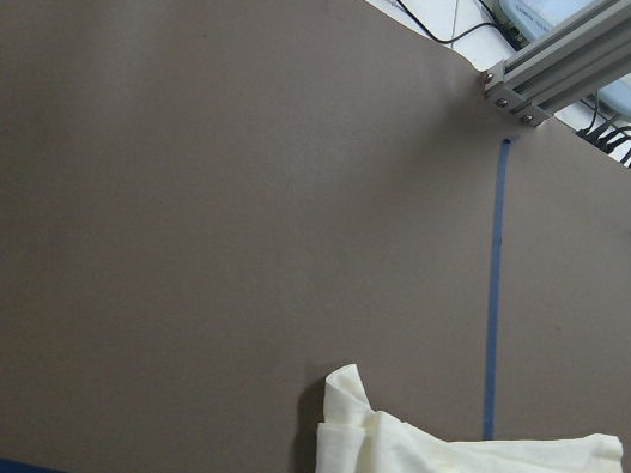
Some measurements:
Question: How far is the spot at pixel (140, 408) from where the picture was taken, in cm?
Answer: 29.5

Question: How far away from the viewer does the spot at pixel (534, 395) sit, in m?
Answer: 0.439

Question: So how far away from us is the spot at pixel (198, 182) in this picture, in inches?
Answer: 13.7

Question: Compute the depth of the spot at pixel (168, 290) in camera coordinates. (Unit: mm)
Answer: 320

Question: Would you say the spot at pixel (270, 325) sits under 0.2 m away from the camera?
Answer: No.

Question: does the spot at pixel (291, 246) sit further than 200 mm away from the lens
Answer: Yes.

